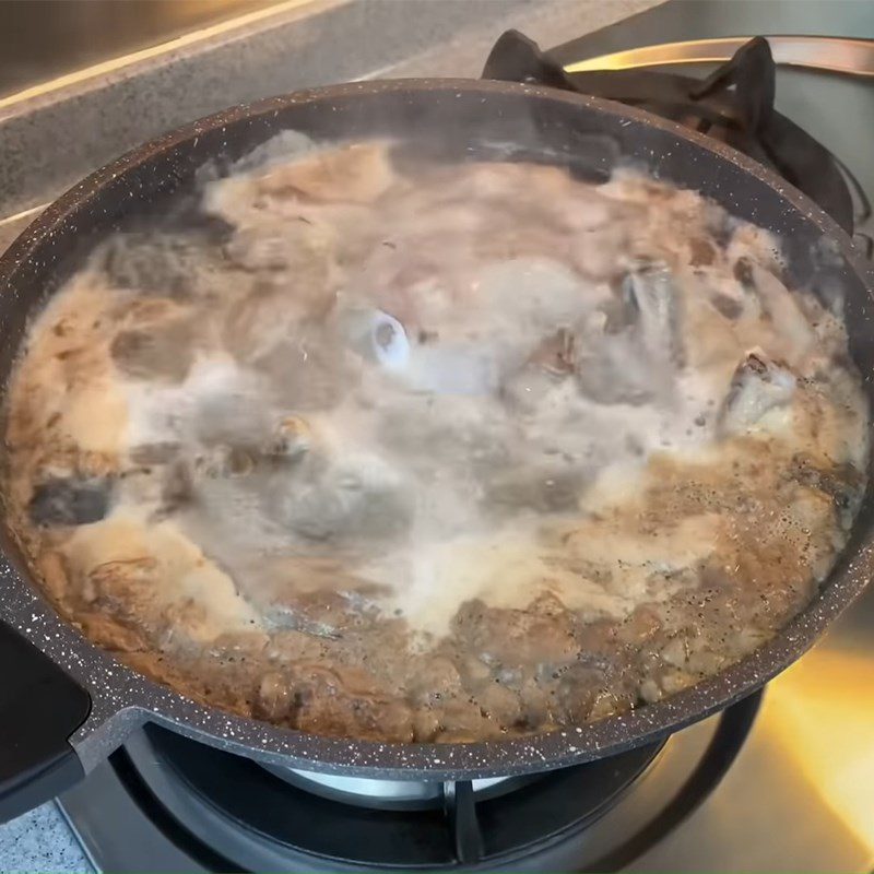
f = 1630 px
Prompt: Is the stove burner at x=706, y=113 in excess of 1000 mm from the lens?
Response: No.

Prompt: How far back from the lens is the surface at x=469, y=638? Give it in mm. Answer in a sentence.
Response: It's roughly 484 mm from the lens.

Prompt: Say which is nearer to the lens: the surface at x=862, y=123 or the surface at x=625, y=274. Tell me briefly.
Response: Should be the surface at x=625, y=274.

Prompt: The piece of meat at x=633, y=341 closer than the surface at x=63, y=733?
Response: No.

Prompt: The stove burner at x=706, y=113 is how far from the piece of meat at x=633, y=341? Give it in mm. Tell me briefly.
Response: Best guess: 133 mm.

